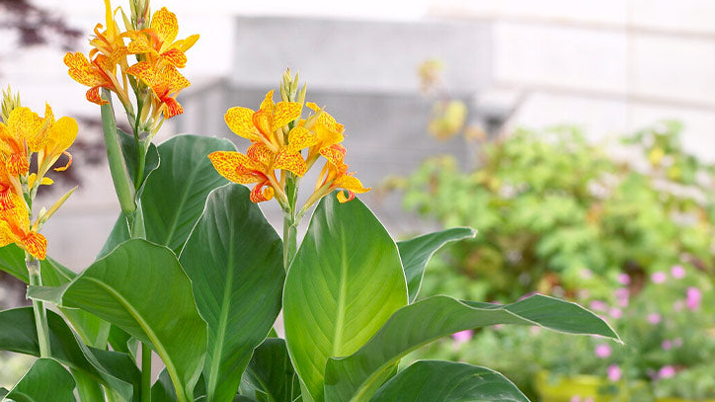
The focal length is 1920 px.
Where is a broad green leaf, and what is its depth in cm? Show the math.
Location: (433, 328)
Edges: (326, 375), (577, 304)
Apparent span = sqrt((577 - 326)^2 + (375 - 304)^2) = 261 px
Physical span ≈ 20.6 cm
Depth = focal length * physical span / apparent span = 1920 * 20.6 / 261 = 151.5 cm
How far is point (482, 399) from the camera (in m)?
1.549
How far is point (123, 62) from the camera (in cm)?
155.0
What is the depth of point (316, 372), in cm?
160.1
